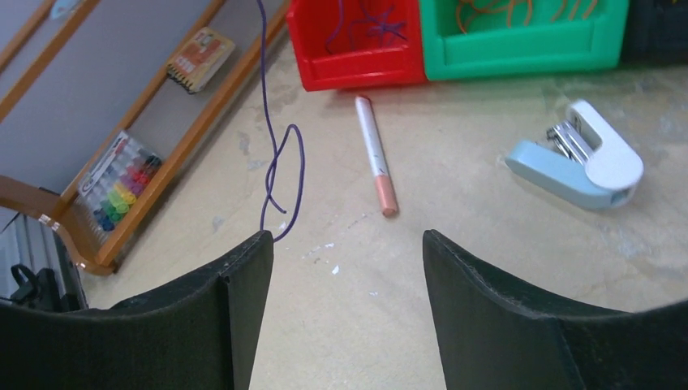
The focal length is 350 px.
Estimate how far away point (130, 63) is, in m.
0.562
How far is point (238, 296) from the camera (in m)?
0.102
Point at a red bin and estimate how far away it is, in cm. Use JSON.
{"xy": [366, 56], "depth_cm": 28.9}
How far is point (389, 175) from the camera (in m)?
0.285
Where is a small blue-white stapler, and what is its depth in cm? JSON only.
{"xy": [591, 174], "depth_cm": 19.3}
